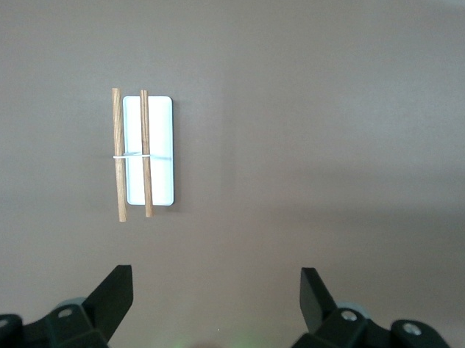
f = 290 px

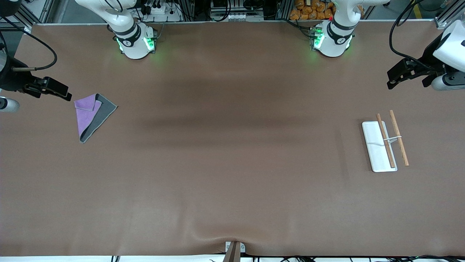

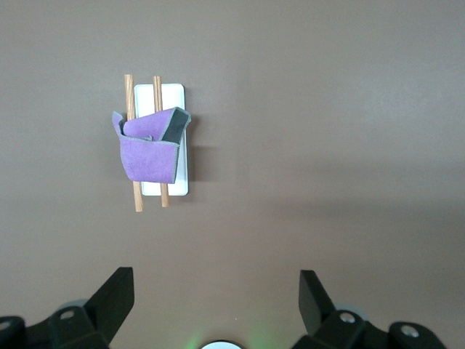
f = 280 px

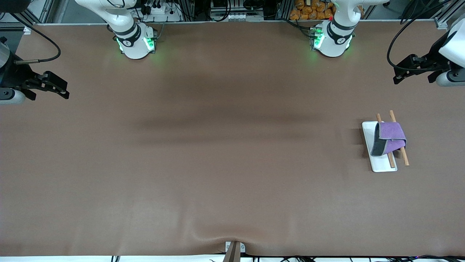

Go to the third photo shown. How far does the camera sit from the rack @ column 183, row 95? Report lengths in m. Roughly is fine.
0.59 m

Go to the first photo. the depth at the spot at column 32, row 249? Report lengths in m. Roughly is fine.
0.68 m

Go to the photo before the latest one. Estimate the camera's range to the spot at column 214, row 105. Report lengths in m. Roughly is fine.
0.60 m

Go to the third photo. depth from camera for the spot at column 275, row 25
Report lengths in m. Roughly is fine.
0.57 m

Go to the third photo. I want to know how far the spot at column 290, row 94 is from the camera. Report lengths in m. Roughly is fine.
0.59 m

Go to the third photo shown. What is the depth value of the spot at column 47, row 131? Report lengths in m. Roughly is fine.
0.63 m

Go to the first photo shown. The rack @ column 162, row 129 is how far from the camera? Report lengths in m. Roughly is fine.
0.62 m

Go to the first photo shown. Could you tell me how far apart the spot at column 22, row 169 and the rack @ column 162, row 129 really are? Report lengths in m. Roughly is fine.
0.34 m

